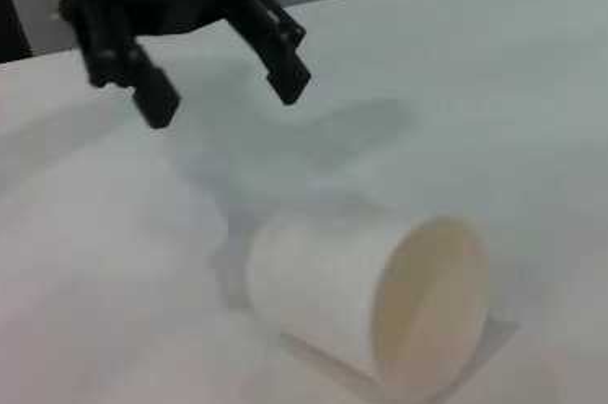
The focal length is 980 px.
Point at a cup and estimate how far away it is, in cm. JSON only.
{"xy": [354, 308], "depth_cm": 37.9}
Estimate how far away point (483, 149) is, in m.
0.576
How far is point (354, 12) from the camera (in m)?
0.801
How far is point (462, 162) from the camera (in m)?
0.564
